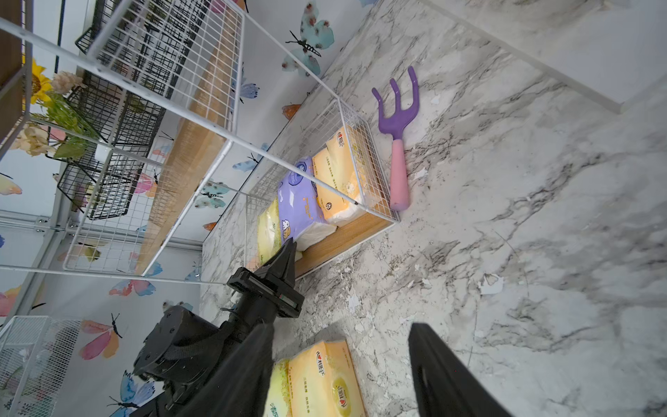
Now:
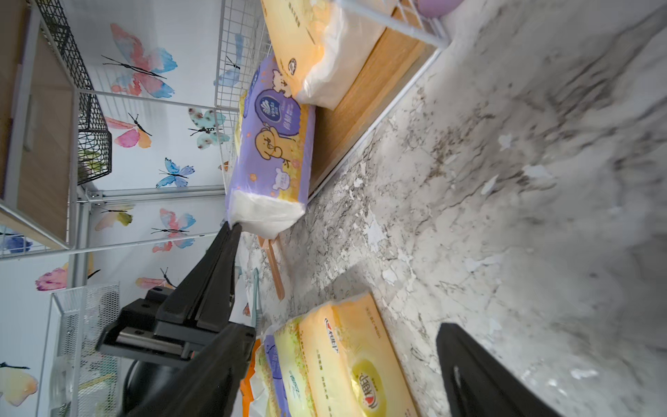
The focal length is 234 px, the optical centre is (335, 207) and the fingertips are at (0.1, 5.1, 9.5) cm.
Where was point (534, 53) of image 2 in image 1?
[426, 239]
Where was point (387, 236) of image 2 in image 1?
[361, 303]
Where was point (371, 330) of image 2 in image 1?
[344, 362]
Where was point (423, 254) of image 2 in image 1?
[380, 314]
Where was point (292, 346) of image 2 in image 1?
[280, 380]
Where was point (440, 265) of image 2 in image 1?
[388, 321]
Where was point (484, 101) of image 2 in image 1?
[410, 249]
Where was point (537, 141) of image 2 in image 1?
[426, 270]
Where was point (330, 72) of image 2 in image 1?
[348, 217]
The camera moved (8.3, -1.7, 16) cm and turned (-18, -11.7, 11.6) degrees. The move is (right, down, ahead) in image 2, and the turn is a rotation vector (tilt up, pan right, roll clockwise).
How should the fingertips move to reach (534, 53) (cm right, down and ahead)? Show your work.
In image 1: (426, 239)
Lens distortion: small, but non-square pixels can throw off triangulation
Depth: about 10.5 cm
Right of the camera: about 9.0 cm
Down from the camera: about -6.5 cm
From the fingertips = (right, down, depth) - fingertips = (9.0, -6.5, 10.5) - (0.1, 5.1, 9.5) = (8.9, -11.6, 1.0) cm
If I closed now, would that point be between the fingertips? no
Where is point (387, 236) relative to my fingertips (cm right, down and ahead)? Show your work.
In image 1: (361, 303)
Lens distortion: small
Corrected for the turn = (361, 303) rotated by (18, 11.7, -11.6) degrees = (419, 216)
Parallax in x = 419 - 387 = 32 px
Pixels from centre = 419 - 335 = 84 px
Depth = (focal length * move right - pixels from centre * move ahead) / parallax = (234 * 8.3 - 84 * 16) / 32 = (1942.2 - 1344) / 32 = 598.2 / 32 = 18.7 cm
Right of the camera = (x - centre x) * depth / focal length = (387 - 335) * 18.7 / 234 = 4.2 cm
Down from the camera = (y - centre y) * depth / focal length = (236 - 207) * 18.7 / 234 = 2.3 cm
From the fingertips = (right, down, depth) - fingertips = (4.2, 2.3, 18.7) - (0.1, 5.1, 9.5) = (4.1, -2.8, 9.2) cm
If I closed now, would that point be between the fingertips? no
